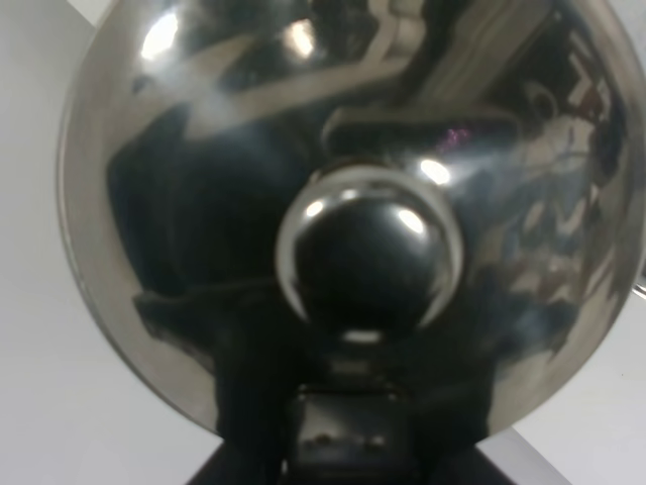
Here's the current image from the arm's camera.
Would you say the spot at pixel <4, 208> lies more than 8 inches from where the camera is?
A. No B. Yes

B

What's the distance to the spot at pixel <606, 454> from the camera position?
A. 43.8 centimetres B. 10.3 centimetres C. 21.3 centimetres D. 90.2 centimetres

A

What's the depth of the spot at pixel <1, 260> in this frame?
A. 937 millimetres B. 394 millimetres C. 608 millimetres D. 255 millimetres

B

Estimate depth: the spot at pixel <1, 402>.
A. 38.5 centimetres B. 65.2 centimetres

A

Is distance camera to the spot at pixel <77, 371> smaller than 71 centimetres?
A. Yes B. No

A

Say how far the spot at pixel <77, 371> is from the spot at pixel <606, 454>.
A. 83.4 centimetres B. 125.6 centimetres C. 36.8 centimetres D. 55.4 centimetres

C

